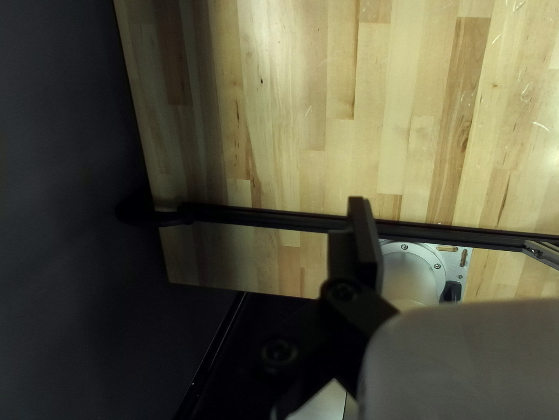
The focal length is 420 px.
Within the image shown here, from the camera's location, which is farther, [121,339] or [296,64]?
[121,339]

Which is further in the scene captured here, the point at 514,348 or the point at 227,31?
the point at 227,31

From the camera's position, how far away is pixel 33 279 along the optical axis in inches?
19.15

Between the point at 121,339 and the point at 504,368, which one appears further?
the point at 121,339

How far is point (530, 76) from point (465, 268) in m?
0.265

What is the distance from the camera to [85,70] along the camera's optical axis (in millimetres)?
536

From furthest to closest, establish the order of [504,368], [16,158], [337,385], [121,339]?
[121,339]
[16,158]
[337,385]
[504,368]

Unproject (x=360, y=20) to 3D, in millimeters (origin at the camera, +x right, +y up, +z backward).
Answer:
(92, 212, -459)

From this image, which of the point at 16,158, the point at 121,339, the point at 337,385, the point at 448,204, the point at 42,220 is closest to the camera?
the point at 337,385

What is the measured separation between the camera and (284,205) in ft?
1.948

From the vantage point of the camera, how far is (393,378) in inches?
2.56

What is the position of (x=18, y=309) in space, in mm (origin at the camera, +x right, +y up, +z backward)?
(-279, -108, -471)

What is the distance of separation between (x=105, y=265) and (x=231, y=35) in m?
0.354

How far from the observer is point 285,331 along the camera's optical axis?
98 mm

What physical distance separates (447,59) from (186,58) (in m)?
0.315

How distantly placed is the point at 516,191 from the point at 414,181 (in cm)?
12.8

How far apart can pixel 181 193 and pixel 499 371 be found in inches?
23.40

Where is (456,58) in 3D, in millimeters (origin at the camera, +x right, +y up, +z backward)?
(199, 170, -451)

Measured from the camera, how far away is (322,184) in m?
0.565

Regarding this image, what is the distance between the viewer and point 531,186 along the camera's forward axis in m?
0.493

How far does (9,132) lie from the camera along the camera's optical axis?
446 millimetres

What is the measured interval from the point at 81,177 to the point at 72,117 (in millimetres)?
73

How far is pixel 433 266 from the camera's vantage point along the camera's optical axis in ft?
1.817
